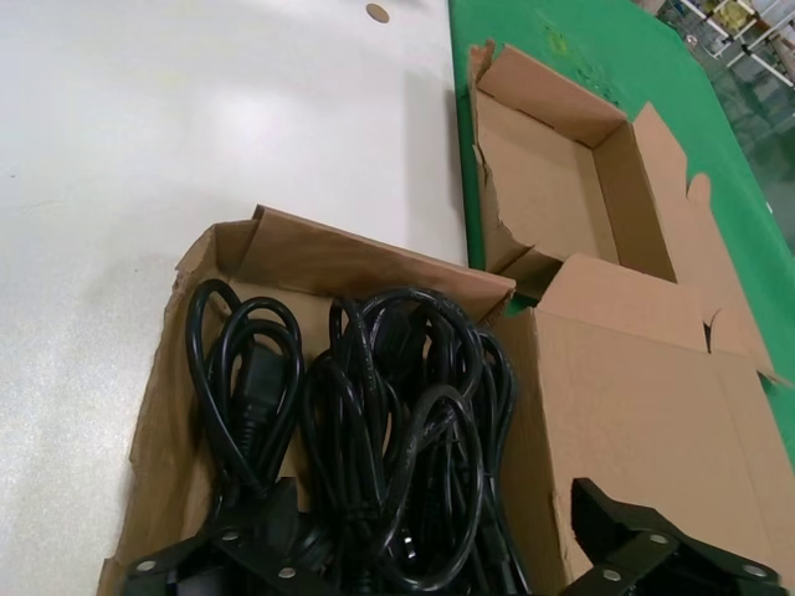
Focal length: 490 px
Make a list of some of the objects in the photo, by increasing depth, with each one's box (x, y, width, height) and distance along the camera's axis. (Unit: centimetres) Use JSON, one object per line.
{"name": "black power cable", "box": [186, 279, 343, 315], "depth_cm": 26.5}
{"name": "cardboard box", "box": [98, 207, 416, 388], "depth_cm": 28.2}
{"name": "cardboard box", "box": [496, 255, 299, 340], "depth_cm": 33.5}
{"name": "cardboard box", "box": [470, 43, 305, 336], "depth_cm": 51.7}

